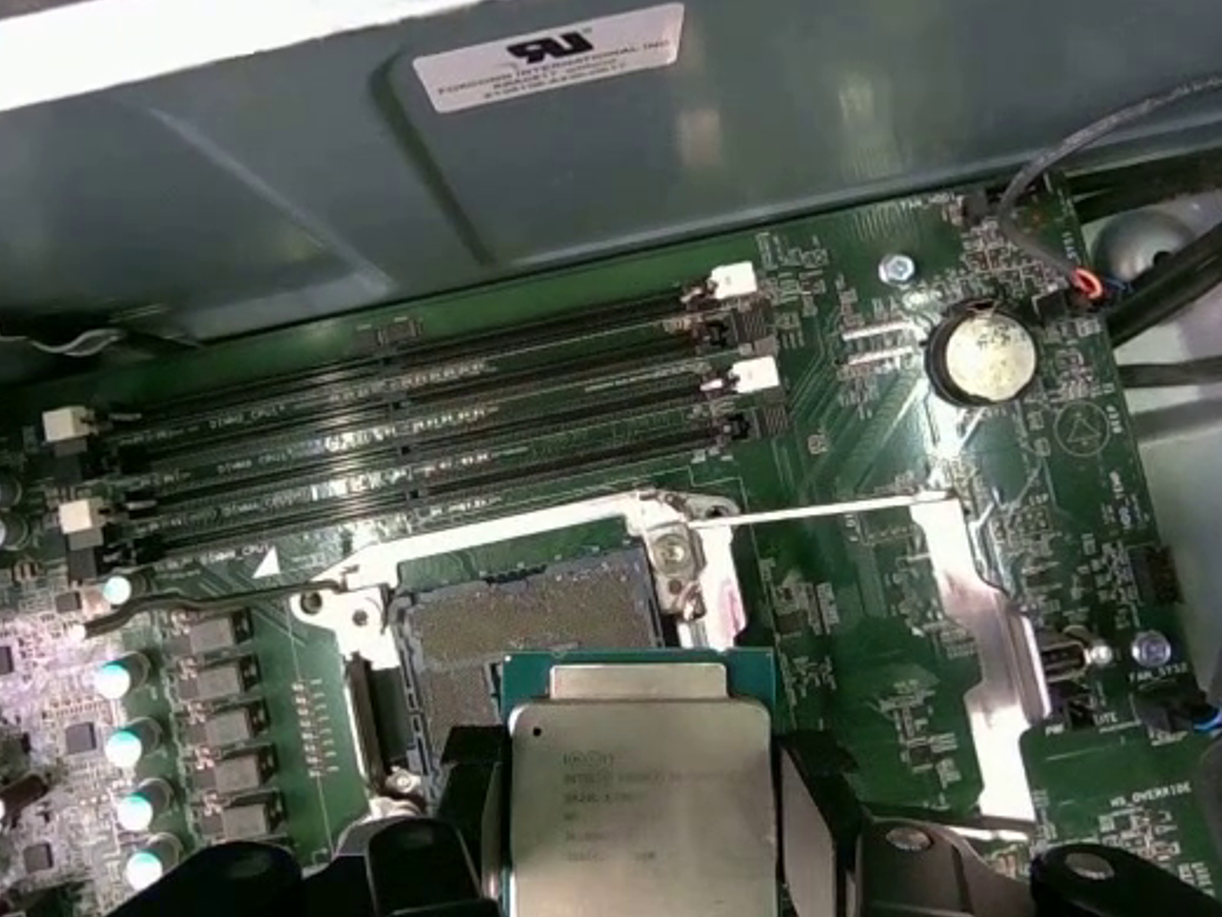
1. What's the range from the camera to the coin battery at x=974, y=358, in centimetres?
21 cm
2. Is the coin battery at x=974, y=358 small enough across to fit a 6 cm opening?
Yes
